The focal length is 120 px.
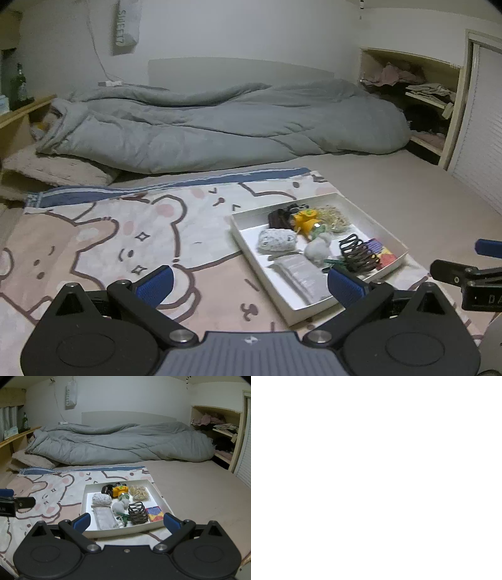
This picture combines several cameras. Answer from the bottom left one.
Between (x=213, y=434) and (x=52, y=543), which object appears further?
(x=213, y=434)

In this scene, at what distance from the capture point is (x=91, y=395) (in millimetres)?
978

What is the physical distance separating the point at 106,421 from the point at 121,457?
0.63 m

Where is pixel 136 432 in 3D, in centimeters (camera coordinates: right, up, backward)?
(8.8, 51.4, -106.7)

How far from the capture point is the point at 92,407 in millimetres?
1064

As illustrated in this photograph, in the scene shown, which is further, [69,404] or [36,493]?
[69,404]

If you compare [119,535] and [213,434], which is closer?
[119,535]

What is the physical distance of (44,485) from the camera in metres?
0.57

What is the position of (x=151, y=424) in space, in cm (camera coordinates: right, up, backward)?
(24.2, 63.7, -110.2)

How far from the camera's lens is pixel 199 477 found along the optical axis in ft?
2.40

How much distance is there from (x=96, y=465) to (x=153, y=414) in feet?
3.11

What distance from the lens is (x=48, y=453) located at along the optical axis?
708 millimetres

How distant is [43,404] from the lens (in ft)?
2.87

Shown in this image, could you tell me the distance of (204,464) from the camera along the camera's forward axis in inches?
36.71

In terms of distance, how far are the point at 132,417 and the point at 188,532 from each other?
1375 millimetres

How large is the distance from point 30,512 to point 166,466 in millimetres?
924

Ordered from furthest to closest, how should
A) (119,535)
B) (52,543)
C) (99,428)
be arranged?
(99,428), (119,535), (52,543)

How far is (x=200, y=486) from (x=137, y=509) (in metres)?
0.49

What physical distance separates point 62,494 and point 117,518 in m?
0.32

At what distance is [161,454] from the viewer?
91.9 centimetres

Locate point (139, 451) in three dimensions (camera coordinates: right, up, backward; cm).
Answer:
(8.6, 26.4, -88.5)

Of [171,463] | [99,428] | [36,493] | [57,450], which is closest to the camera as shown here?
[36,493]

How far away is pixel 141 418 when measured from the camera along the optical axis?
119.8 centimetres
